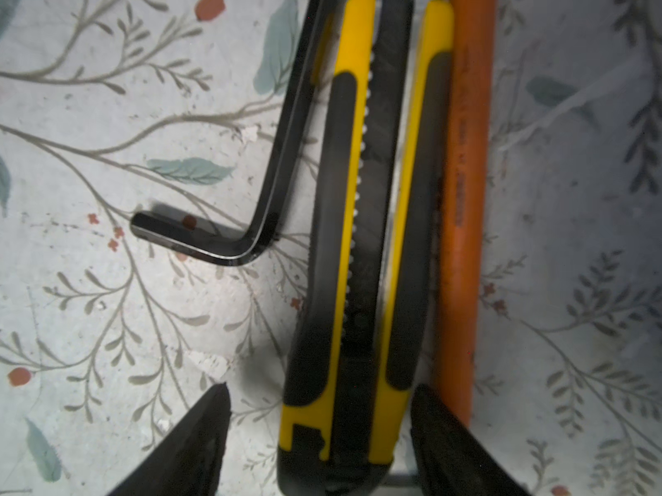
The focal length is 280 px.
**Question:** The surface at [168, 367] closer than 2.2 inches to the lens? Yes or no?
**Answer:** no

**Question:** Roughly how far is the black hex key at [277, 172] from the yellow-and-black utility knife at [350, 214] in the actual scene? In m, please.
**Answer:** 0.027 metres

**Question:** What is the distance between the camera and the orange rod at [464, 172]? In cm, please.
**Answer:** 7.7 centimetres

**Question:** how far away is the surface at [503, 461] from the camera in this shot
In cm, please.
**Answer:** 10.6 centimetres

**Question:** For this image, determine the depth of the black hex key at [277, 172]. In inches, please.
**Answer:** 3.2 inches

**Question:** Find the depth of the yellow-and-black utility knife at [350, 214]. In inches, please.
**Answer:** 2.8 inches

